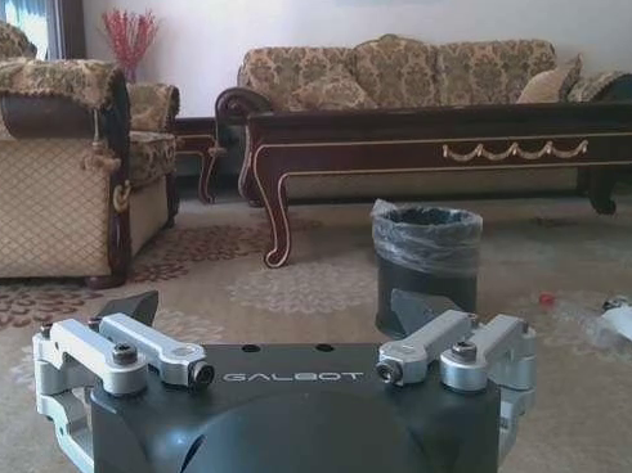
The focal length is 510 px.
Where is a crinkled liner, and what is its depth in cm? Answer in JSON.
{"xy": [430, 240], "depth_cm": 103.8}
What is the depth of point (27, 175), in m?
1.44
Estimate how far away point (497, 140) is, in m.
1.60
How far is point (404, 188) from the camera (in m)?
2.79
